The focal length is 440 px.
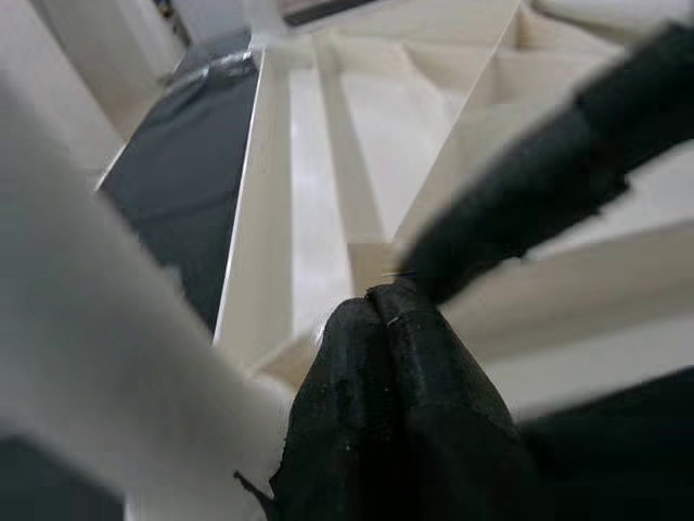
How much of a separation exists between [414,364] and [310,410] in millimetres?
17

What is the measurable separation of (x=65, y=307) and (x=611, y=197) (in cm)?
11.1

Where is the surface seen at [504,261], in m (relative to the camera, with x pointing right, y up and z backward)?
(0.034, -0.001, -0.100)

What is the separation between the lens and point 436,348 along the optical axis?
0.068 metres

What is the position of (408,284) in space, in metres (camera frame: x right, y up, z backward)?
(0.013, -0.006, -0.100)

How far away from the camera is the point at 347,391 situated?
6.3 cm

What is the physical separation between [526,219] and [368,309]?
0.136ft

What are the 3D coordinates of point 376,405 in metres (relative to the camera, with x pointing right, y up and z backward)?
(0.003, -0.021, -0.062)

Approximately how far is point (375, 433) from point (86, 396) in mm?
58

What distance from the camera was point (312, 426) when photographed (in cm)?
6.2

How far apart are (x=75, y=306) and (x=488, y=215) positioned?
85mm

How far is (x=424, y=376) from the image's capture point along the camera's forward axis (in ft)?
0.214

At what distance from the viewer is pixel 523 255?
3.95 inches

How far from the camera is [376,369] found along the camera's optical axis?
0.067 meters

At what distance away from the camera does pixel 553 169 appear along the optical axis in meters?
0.092

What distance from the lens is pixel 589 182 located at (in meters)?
0.092

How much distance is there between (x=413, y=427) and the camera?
0.198ft
